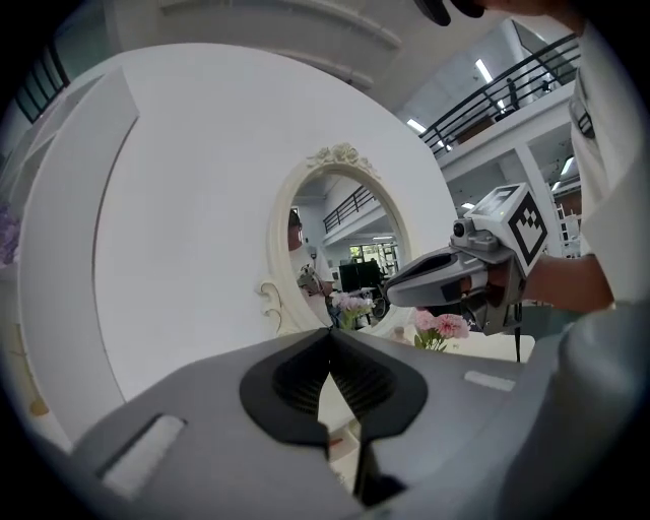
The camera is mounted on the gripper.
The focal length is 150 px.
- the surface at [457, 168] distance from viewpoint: 199 centimeters
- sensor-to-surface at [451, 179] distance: 217 centimeters
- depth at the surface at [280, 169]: 41 centimeters
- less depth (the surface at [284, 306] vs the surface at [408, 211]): the surface at [284, 306]
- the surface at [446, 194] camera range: 92 centimeters
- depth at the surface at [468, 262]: 12 centimeters
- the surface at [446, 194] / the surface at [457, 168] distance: 211 centimeters
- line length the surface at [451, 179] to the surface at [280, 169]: 322 centimeters
